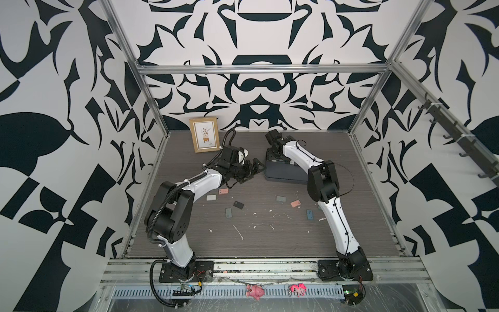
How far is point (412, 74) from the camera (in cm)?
82.0
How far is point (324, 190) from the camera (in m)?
0.662
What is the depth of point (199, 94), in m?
1.071
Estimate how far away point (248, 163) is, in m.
0.811
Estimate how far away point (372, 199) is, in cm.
95.8
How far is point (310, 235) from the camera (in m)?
0.843
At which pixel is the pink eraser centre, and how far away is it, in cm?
(293, 204), 92.7 cm
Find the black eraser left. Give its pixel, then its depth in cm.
(238, 205), 93.0 cm
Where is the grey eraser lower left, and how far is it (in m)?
(228, 211), 0.901 m
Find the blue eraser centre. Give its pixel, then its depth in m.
(309, 212), 0.895 m
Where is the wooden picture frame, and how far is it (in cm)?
(205, 135), 108.1 cm
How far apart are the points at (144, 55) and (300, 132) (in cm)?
92.8
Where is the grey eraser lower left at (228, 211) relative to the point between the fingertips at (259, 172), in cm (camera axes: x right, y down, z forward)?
-14.1, 17.9, 0.4
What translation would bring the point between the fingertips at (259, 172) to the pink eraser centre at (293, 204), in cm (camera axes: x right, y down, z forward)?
16.3, 15.4, 2.9
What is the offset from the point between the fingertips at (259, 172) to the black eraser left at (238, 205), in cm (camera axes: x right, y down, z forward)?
-9.7, 15.8, 3.3
